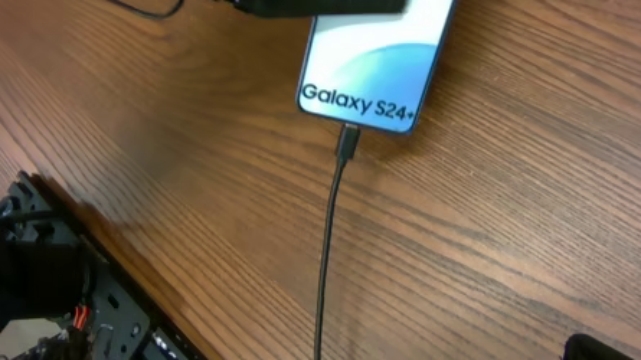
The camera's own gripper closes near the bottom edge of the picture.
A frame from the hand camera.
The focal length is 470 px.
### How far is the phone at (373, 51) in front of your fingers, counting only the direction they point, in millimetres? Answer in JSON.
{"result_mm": 209}

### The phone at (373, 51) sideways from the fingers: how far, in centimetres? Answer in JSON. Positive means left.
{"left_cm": -2.1}

